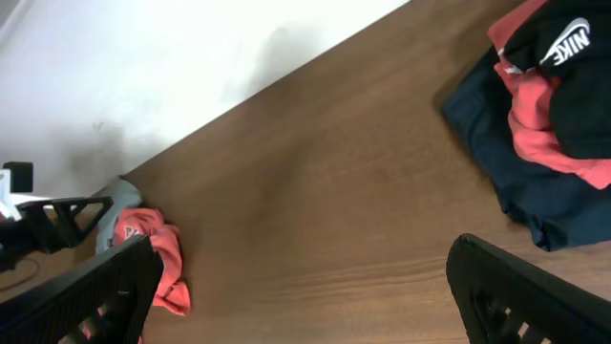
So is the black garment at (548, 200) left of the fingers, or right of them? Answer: right
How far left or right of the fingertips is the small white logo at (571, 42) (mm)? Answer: right 228 mm
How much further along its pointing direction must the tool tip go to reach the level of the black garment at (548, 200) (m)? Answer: approximately 0.195 m
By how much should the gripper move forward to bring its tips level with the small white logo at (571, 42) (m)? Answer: approximately 0.214 m
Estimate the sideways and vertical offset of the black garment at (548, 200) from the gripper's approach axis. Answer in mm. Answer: right 243 mm, then down 82 mm
